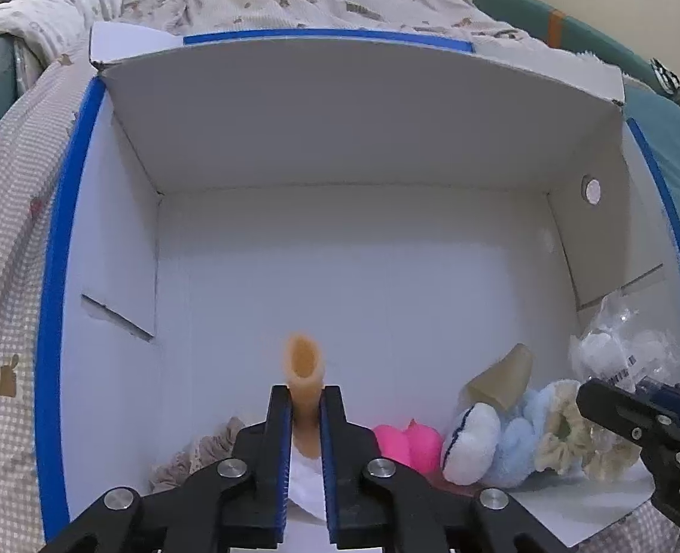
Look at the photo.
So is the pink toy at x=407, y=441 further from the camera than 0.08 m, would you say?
yes
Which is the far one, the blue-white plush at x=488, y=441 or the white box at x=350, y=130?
the white box
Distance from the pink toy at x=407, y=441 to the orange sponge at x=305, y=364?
0.097 m
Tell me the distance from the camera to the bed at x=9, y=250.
0.224 m
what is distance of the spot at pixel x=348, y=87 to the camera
0.180 m
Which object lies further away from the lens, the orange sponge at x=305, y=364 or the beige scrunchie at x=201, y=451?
the beige scrunchie
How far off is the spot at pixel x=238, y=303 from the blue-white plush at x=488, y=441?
0.167 m
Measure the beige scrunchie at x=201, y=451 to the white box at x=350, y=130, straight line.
0.205 m
